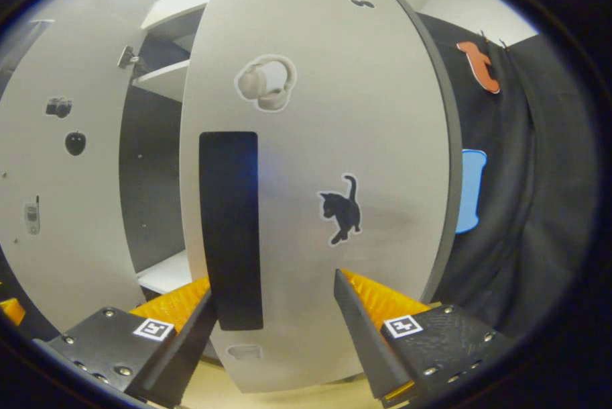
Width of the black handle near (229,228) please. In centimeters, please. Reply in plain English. 3.1 cm
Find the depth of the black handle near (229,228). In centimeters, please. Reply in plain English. Approximately 11.1 cm.
